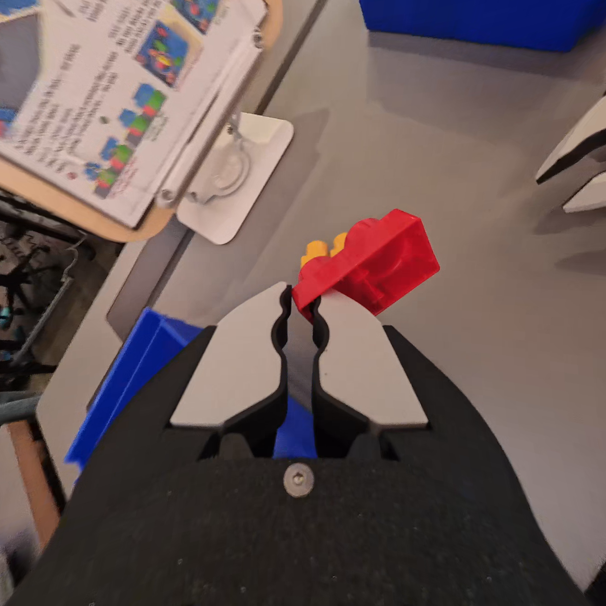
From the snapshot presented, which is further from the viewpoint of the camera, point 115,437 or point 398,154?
point 398,154

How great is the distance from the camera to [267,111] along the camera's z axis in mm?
440

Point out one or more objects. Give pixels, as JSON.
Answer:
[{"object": "red two-stud plastic block", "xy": [367, 265]}]

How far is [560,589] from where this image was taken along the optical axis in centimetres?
4.0

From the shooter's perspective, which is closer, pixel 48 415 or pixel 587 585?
pixel 587 585

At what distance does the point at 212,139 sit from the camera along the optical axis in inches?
11.51

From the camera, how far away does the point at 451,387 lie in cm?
7.2

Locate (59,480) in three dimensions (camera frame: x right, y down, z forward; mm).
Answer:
(-477, 346, 497)

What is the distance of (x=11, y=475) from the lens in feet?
1.589

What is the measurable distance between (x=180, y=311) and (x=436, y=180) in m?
0.415

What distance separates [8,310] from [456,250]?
374.9 centimetres

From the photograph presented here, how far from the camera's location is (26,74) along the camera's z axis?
223mm

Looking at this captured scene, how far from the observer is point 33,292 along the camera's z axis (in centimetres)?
226.8

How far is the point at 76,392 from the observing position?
0.504m

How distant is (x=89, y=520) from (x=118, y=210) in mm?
315

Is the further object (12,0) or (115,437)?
(12,0)

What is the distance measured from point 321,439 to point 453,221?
0.876 feet

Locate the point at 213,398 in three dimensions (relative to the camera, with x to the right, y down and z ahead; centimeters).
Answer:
(-2.4, 2.6, 6.9)
